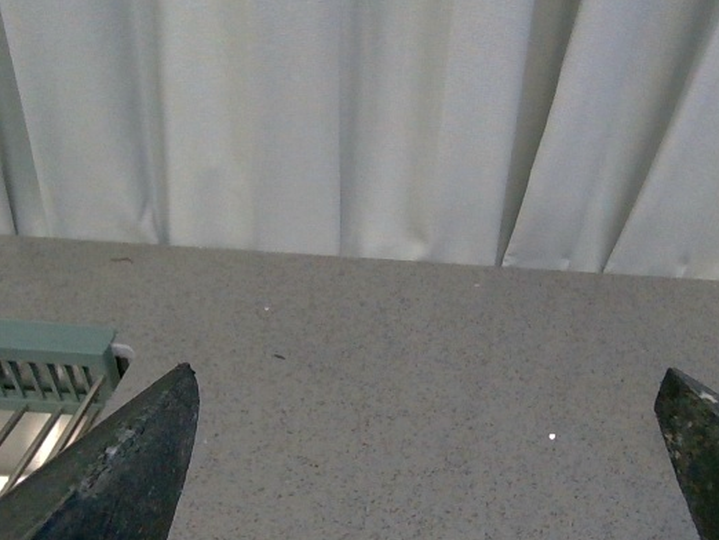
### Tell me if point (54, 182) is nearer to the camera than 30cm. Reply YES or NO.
NO

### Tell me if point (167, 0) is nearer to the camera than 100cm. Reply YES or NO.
YES

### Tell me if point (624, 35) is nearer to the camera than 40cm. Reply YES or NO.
NO

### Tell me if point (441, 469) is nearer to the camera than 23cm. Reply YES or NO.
NO

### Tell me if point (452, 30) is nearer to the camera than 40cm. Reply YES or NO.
NO

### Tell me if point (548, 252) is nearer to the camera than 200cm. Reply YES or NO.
YES

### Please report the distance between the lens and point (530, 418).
45.9cm

